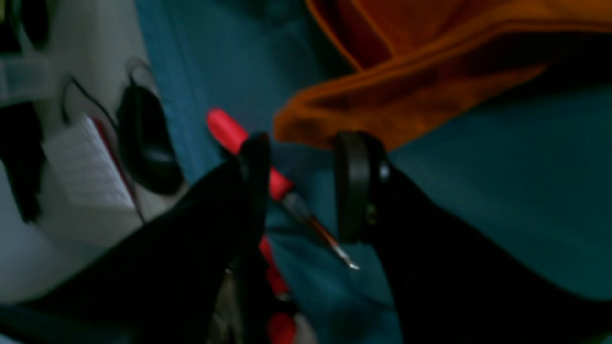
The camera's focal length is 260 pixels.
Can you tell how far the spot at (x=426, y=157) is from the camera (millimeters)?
122

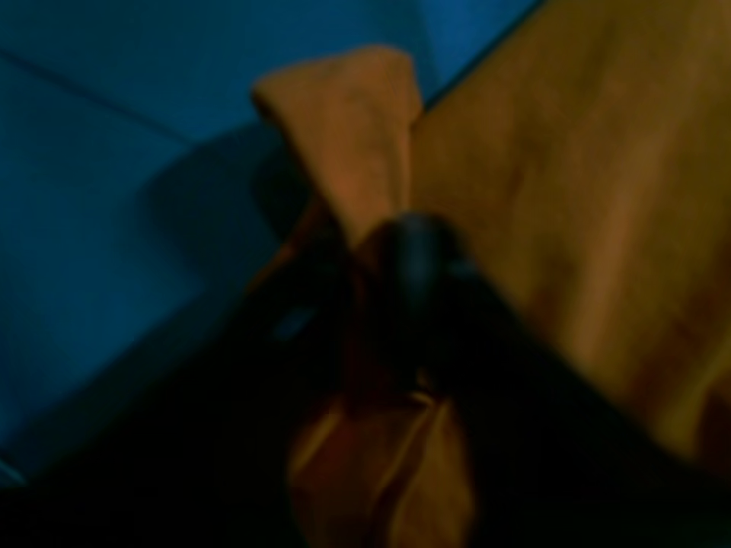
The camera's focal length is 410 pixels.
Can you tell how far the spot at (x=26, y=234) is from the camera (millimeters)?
124

